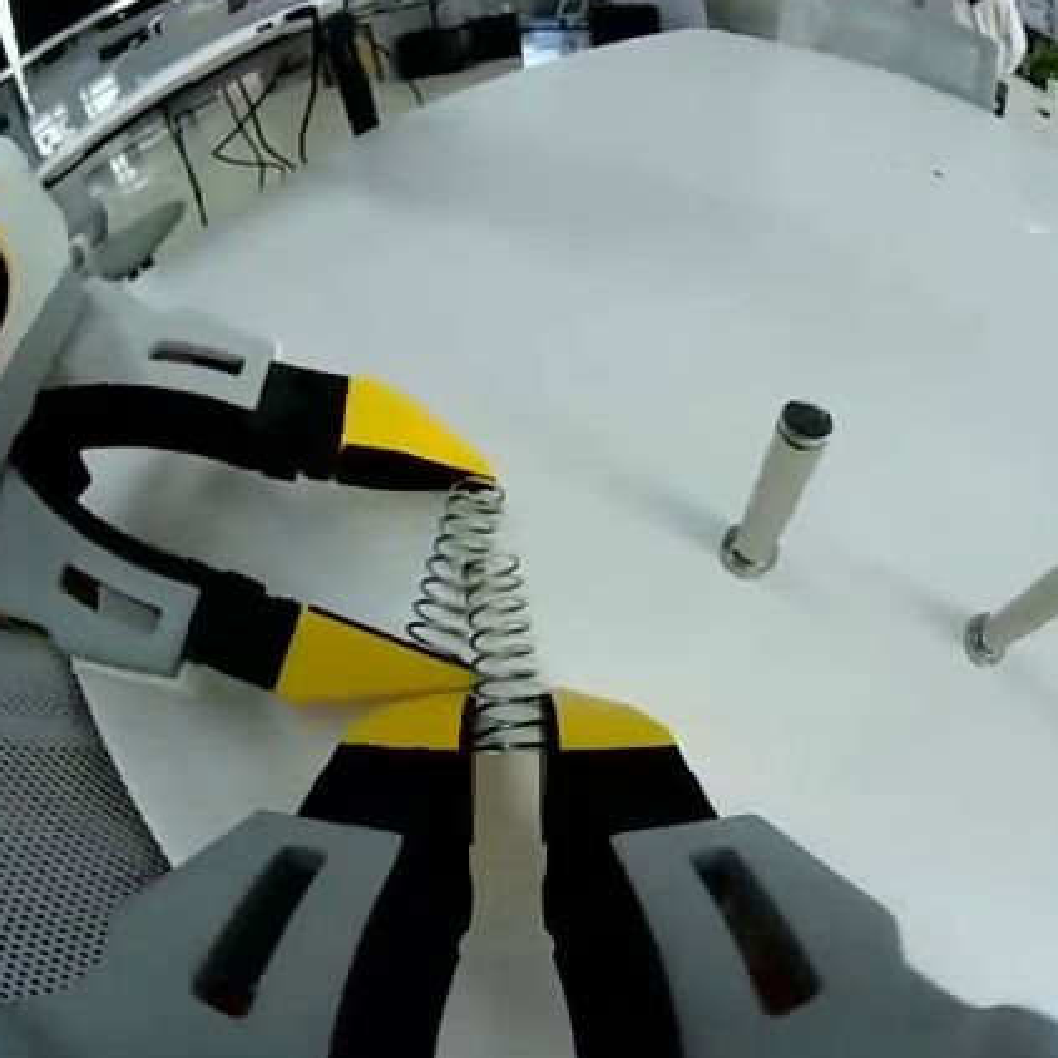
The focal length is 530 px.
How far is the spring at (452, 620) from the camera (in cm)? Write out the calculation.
Actual span ≈ 3.3 cm
Edge pixels: (409, 628), (528, 608)
Apparent span = √((528 - 409)² + (628 - 608)²) = 121 px
Distance = focal length · actual span / apparent span = 530 · 3.3 / 121 = 14.5 cm
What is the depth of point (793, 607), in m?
0.123
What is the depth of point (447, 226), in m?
0.279
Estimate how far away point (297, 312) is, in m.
0.254
